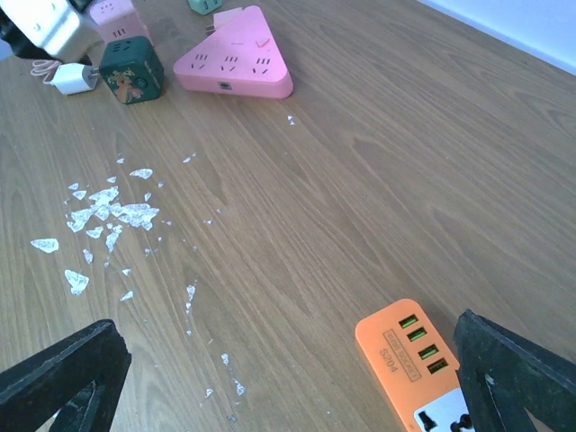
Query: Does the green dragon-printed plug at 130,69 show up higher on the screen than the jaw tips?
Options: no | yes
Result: yes
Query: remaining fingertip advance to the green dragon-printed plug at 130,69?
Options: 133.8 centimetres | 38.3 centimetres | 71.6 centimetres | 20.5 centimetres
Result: 38.3 centimetres
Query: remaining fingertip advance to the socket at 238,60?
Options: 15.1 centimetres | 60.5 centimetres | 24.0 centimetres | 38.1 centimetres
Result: 38.1 centimetres
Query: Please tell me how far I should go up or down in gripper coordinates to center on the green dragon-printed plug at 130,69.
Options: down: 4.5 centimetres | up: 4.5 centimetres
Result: up: 4.5 centimetres
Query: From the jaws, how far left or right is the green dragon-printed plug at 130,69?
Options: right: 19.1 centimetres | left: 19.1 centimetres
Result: left: 19.1 centimetres
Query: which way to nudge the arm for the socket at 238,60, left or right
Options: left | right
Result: left
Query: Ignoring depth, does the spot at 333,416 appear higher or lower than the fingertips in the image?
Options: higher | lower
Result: lower
